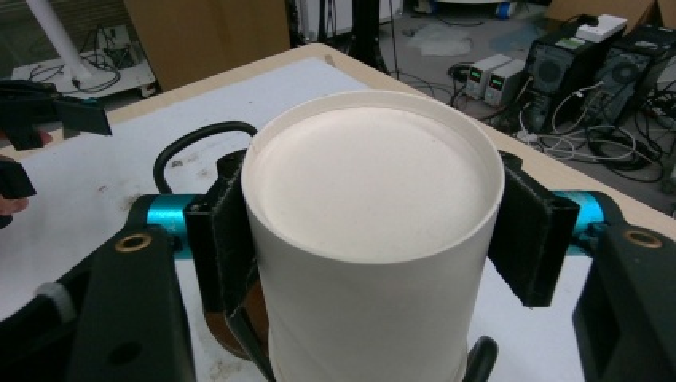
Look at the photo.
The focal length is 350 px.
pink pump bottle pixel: pink pump bottle not found
distance camera to the top cup near 370,231: 7.3 cm
